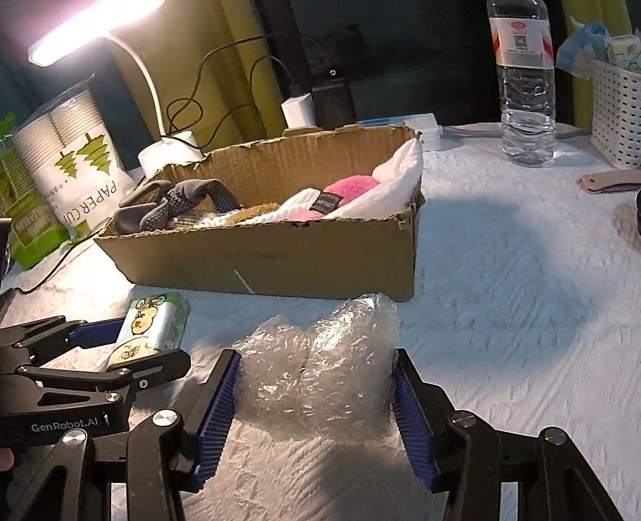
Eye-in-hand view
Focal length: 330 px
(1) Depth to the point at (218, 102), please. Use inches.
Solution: The range from the camera to the point at (218, 102) is 21.7 inches.
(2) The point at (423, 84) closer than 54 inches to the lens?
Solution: yes
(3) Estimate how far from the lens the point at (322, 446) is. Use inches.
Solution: The point at (322, 446) appears at a camera distance of 5.4 inches.
